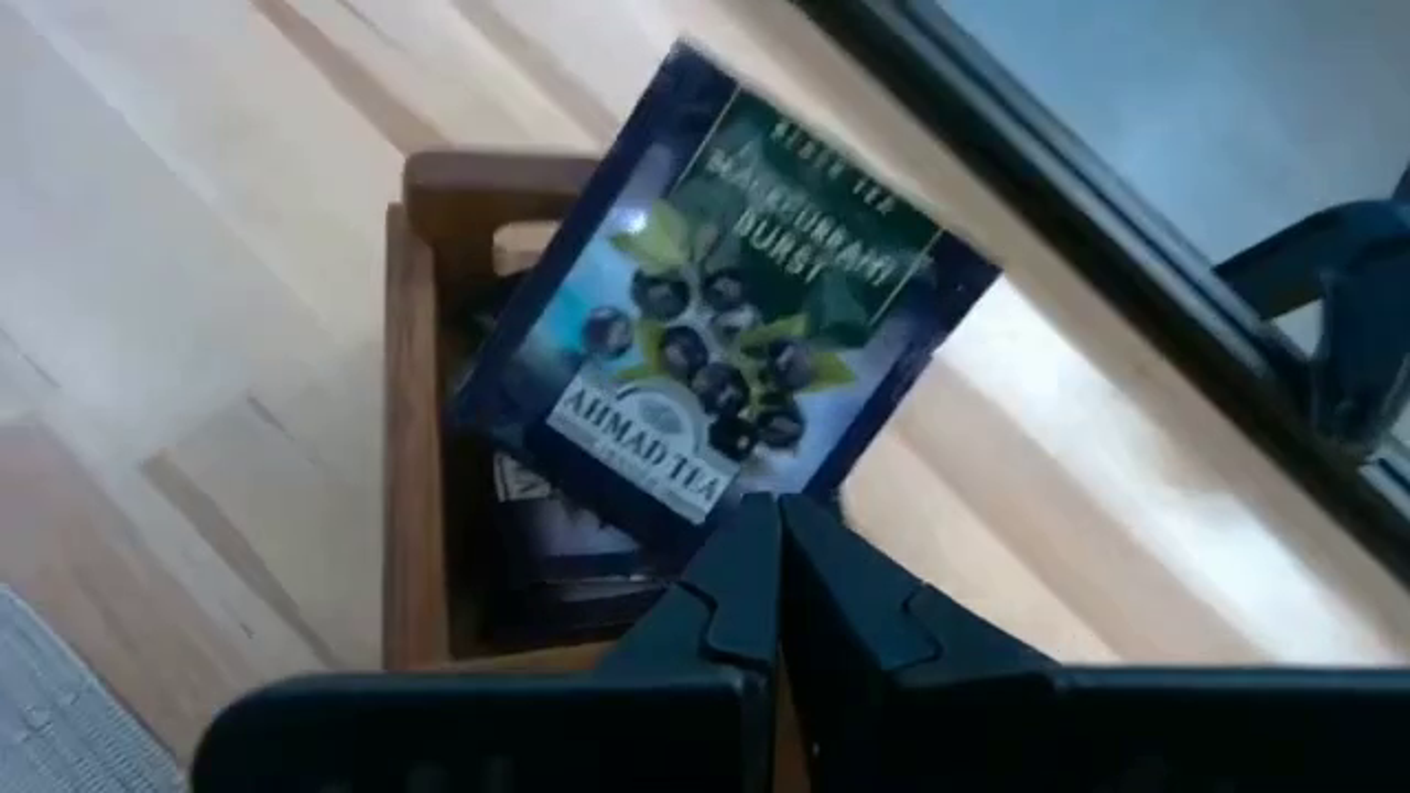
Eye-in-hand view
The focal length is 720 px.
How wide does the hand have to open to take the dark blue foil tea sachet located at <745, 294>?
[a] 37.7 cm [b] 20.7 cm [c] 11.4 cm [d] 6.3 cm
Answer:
d
